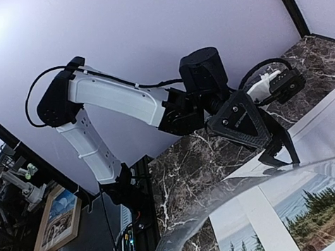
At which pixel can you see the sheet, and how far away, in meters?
[222,210], 0.471 meters

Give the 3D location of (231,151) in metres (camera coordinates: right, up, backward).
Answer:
(0.157, -0.064, -0.581)

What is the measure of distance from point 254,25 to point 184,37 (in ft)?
0.777

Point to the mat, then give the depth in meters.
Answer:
(264, 207), 0.411 meters

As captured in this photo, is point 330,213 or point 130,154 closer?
point 330,213

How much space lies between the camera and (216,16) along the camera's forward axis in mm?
676

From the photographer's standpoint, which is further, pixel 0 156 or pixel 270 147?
pixel 0 156

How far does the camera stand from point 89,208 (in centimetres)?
84.5

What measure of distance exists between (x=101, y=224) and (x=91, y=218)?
0.093 m

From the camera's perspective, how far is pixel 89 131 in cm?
50.7

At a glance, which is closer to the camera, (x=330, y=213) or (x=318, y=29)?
(x=330, y=213)

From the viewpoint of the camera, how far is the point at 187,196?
22.62 inches

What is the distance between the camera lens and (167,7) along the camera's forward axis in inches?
25.33

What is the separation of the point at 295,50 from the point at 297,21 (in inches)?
4.87

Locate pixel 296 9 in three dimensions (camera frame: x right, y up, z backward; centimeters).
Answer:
(43.1, 39.1, -66.9)

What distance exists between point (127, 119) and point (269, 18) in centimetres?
58.0

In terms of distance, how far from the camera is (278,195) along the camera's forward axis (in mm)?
409

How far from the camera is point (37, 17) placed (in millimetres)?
583

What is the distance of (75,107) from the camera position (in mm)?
465
